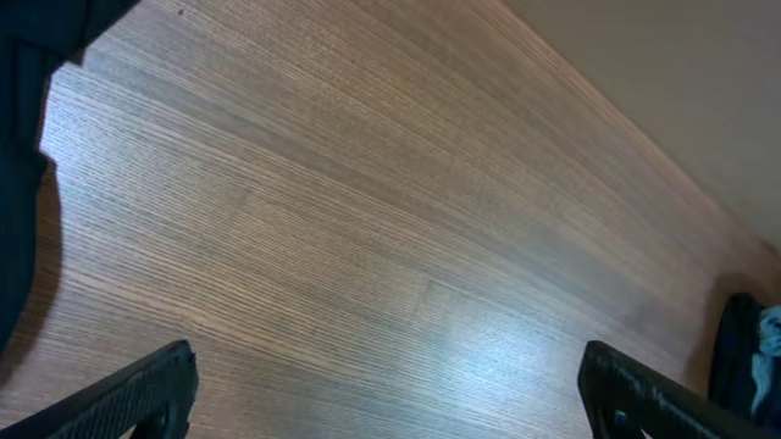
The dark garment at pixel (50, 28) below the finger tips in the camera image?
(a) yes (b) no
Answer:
b
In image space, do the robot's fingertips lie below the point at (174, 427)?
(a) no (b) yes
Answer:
a
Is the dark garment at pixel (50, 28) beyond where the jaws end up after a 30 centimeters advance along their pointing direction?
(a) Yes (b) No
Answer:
b
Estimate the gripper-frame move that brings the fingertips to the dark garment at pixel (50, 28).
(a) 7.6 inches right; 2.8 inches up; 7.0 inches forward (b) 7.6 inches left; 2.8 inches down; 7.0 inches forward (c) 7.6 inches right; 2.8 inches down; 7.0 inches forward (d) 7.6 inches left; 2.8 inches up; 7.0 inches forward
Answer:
d
